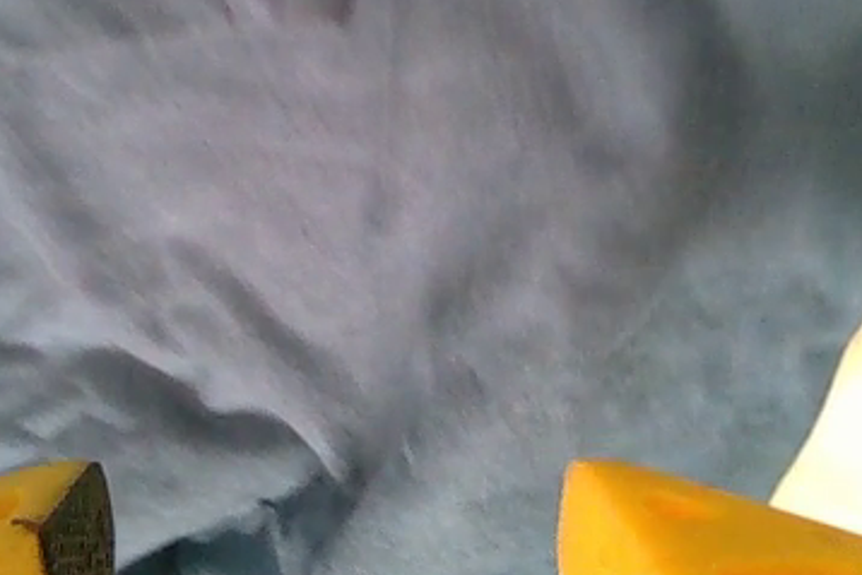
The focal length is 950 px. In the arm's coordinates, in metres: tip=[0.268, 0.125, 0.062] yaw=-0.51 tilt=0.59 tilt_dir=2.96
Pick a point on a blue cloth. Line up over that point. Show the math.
Blue cloth: at (319, 44)
Where the gripper would land: (536, 214)
Error right in the picture ≈ -0.034 m
Error up in the picture ≈ 0.016 m
Picture right, in the arm's axes = (cos(yaw), sin(yaw)) = (cos(-0.51), sin(-0.51)) = (0.873, -0.488)
Picture up, in the arm's axes = (-sin(yaw), cos(yaw)) = (0.488, 0.873)
Move = error right · picture right + error up · picture up = -0.034 · (0.873, -0.488) + 0.016 · (0.488, 0.873) = (-0.022, 0.031) m
Target = tip + move = (0.268, 0.125) + (-0.022, 0.031) = (0.246, 0.156) m
Distance to move = √((-0.022)² + 0.031²) = 0.038 m
Already lined up (within 0.02 m)? 0.038 ≥ 0.02, so no
